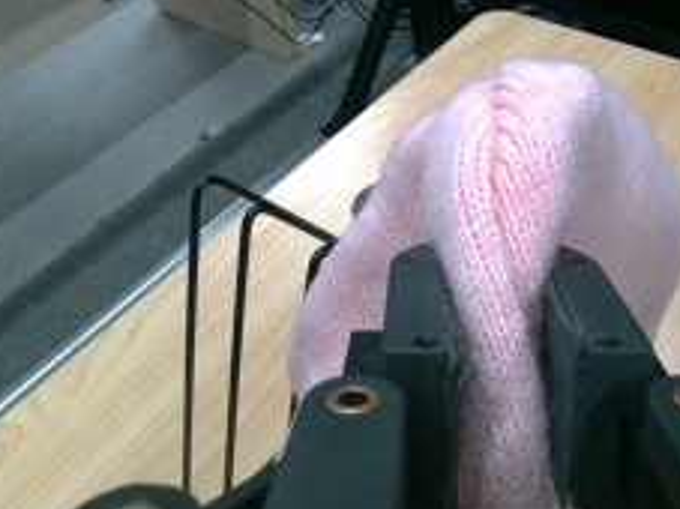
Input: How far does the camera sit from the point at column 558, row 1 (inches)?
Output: 58.6 inches
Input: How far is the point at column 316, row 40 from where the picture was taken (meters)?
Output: 1.711 meters
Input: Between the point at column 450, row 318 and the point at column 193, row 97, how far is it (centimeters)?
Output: 165.2 centimeters
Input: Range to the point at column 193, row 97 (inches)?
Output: 64.9 inches
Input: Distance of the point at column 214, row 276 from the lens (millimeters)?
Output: 443 millimeters
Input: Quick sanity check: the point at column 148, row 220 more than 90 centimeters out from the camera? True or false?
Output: True
